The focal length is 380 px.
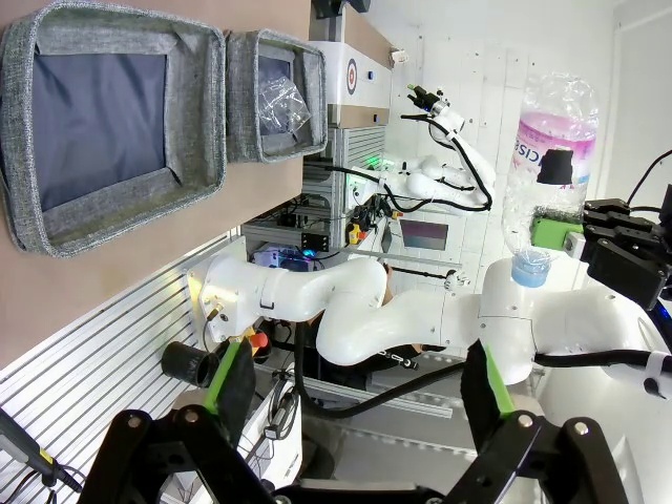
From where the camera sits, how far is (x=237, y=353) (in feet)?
0.417

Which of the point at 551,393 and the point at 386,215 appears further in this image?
the point at 551,393

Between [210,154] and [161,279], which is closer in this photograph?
[210,154]

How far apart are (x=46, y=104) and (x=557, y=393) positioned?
3896 millimetres

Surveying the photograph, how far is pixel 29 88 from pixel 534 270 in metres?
0.423

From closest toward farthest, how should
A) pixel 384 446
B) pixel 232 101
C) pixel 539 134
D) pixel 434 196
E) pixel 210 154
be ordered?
pixel 539 134 → pixel 210 154 → pixel 232 101 → pixel 434 196 → pixel 384 446

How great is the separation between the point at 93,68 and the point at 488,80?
3197 mm

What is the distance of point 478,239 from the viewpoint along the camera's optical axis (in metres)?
3.300

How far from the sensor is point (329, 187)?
1.830 m

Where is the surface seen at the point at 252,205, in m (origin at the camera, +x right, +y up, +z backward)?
(-0.172, 0.102, -0.729)

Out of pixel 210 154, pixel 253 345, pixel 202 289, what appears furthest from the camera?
pixel 253 345

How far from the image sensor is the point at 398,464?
272.5 centimetres

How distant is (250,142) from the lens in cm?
55.7

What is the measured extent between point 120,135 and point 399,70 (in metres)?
3.157

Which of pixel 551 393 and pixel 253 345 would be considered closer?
pixel 253 345

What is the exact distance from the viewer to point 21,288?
0.930ft

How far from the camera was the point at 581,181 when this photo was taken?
21.5 centimetres

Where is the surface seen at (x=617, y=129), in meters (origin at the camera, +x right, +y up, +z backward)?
(2.289, 1.056, -2.438)

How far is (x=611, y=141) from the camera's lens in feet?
8.406

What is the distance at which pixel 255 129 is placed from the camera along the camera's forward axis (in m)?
0.546

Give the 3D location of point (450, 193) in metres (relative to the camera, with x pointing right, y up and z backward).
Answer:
(0.584, 0.338, -1.952)

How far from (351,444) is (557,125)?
3.087m

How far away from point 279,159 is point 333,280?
29.7 centimetres
